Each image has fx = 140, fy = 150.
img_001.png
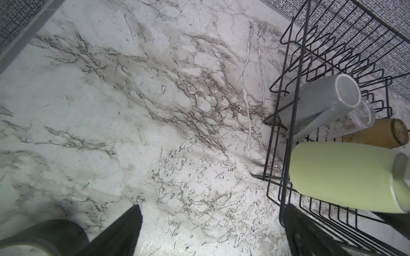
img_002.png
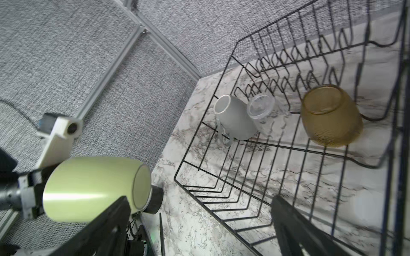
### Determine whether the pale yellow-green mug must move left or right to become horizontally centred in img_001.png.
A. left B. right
A

